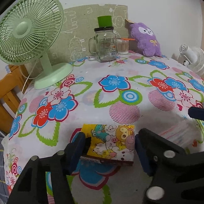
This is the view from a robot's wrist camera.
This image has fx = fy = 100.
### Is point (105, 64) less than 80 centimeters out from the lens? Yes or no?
Yes.

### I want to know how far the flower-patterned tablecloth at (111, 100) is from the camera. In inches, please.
7.5 inches.

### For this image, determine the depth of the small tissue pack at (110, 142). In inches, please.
4.1 inches.

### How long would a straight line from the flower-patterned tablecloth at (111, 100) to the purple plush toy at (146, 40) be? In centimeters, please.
37.2 centimeters.

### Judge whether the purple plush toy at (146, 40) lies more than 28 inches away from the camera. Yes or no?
No.

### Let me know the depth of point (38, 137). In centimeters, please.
14.7 centimeters.

